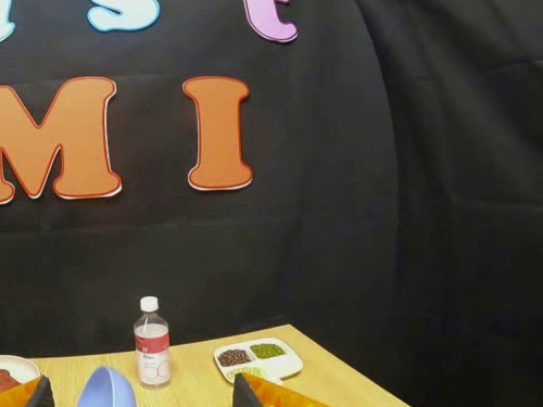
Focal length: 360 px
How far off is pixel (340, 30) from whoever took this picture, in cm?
91.4 cm.
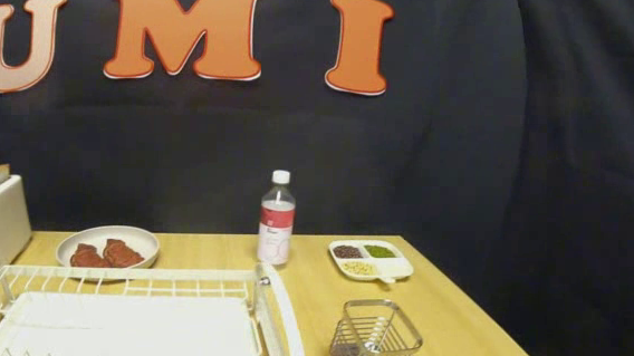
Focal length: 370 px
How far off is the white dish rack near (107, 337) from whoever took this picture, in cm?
35.2 cm.
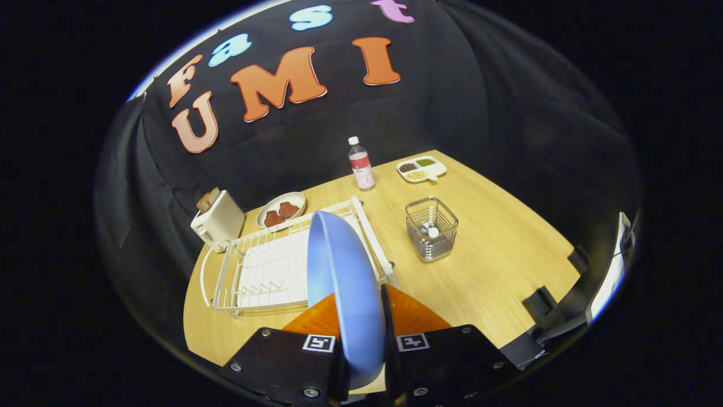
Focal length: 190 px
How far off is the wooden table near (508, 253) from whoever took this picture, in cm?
26.3 cm.
